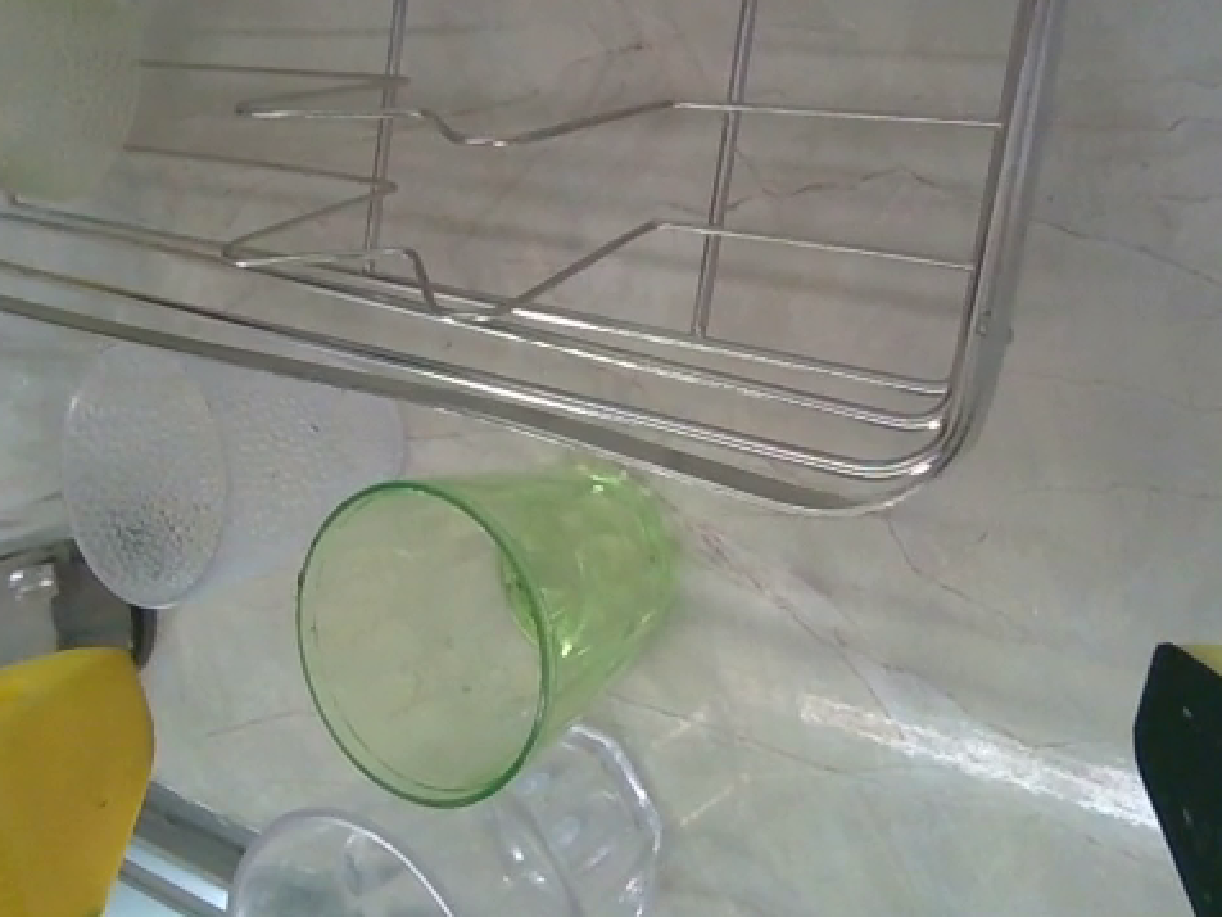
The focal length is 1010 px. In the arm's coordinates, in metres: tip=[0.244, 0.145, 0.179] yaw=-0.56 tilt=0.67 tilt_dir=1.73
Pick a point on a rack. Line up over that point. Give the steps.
Rack: pixel (784, 340)
Where the gripper would land: (965, 476)
Offset right in the picture ≈ -0.045 m
Offset up in the picture ≈ 0.033 m
Picture right, in the arm's axes = (cos(yaw), sin(yaw)) = (cos(-0.56), sin(-0.56)) = (0.847, -0.531)
Picture up, in the arm's axes = (-sin(yaw), cos(yaw)) = (0.531, 0.847)
Move = offset right · picture right + offset up · picture up = -0.045 · (0.847, -0.531) + 0.033 · (0.531, 0.847) = (-0.021, 0.052) m
New position = tip + move = (0.244, 0.145) + (-0.021, 0.052) = (0.223, 0.197) m
Length of the move = √((-0.021)² + 0.052²) = 0.056 m
Lined up already (within 0.02 m)? 0.056 ≥ 0.02, so no
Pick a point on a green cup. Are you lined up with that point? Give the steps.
Green cup: pixel (471, 610)
Where the gripper would land: (965, 476)
Offset right in the picture ≈ -0.140 m
Offset up in the picture ≈ -0.045 m
Picture right, in the arm's axes = (cos(yaw), sin(yaw)) = (cos(-0.56), sin(-0.56)) = (0.847, -0.531)
Picture up, in the arm's axes = (-sin(yaw), cos(yaw)) = (0.531, 0.847)
Move = offset right · picture right + offset up · picture up = -0.140 · (0.847, -0.531) + (-0.045) · (0.531, 0.847) = (-0.142, 0.036) m
New position = tip + move = (0.244, 0.145) + (-0.142, 0.036) = (0.102, 0.181) m
Length of the move = √((-0.142)² + 0.036²) = 0.146 m
Lined up (within 0.02 m)? 0.146 ≥ 0.02, so no
